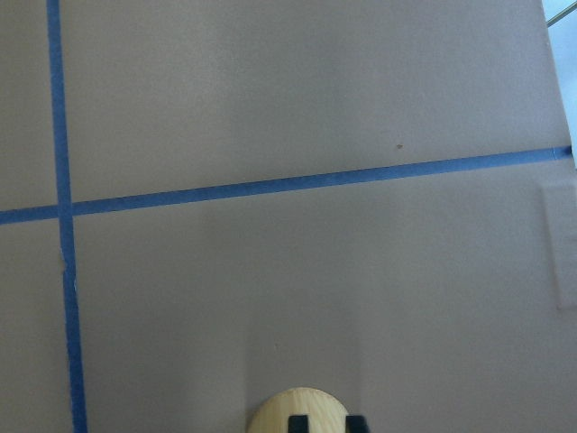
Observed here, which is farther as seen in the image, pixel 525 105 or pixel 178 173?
pixel 525 105

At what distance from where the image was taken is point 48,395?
0.977 ft

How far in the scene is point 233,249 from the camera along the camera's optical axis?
316 mm

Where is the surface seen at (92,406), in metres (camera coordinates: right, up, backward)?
(-0.142, -0.137, -0.299)

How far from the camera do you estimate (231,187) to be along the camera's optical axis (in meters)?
0.321

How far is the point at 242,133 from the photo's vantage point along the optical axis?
32.6 cm

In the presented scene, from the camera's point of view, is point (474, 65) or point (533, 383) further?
point (474, 65)

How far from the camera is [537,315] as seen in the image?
1.063 ft

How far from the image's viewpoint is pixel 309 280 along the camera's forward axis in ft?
1.040

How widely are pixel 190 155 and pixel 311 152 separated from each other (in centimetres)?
9.4

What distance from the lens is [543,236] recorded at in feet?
1.086

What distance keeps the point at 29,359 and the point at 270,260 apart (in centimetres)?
18.8

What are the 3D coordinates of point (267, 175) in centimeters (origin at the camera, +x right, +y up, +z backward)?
(-1.7, 3.1, -32.4)

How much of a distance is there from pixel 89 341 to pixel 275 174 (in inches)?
7.24

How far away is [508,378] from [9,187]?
40.4 cm

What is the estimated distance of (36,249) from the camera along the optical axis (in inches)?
12.12

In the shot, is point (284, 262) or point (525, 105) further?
point (525, 105)

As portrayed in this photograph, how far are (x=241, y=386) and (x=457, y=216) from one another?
0.691 feet

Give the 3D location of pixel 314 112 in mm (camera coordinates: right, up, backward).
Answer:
(19, 82, -331)

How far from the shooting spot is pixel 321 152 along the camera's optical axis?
1.076 ft

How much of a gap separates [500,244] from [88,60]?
0.354 m
